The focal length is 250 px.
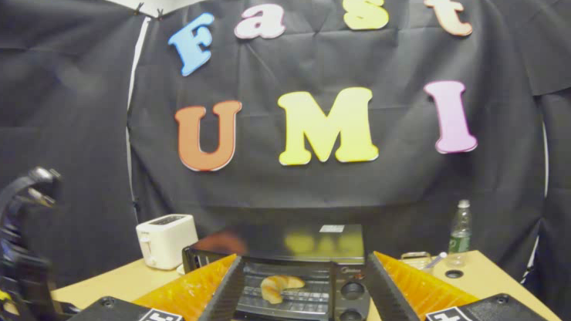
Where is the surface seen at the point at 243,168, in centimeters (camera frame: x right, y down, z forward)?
(-16.3, 3.5, 94.7)

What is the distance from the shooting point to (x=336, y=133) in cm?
88.5

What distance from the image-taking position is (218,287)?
0.109m

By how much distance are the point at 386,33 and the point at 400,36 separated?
6.3 cm

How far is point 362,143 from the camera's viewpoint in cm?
86.1

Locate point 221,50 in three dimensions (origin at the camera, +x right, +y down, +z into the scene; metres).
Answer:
(-0.305, -0.582, 1.033)

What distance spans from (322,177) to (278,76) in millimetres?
489

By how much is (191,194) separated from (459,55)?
1.314m

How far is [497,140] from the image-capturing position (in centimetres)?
69.2

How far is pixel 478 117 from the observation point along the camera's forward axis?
2.377ft

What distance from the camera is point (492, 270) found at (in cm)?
46.1

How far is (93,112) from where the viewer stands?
33.95 inches

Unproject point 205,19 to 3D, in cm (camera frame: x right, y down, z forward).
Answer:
(-43.5, -83.8, 106.4)

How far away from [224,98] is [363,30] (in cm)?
68.5

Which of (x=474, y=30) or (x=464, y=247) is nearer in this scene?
(x=464, y=247)

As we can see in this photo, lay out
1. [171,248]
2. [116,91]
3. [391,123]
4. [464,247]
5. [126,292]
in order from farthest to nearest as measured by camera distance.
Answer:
[116,91] > [391,123] > [171,248] > [464,247] > [126,292]

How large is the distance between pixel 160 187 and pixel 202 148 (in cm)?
29.8

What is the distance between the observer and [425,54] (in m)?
0.806

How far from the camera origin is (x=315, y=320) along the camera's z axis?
0.375 meters

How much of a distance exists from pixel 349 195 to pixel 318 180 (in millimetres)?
130

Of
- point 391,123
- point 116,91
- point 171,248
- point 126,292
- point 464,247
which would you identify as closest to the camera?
point 126,292

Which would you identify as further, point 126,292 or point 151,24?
point 151,24

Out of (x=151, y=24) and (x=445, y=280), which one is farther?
(x=151, y=24)
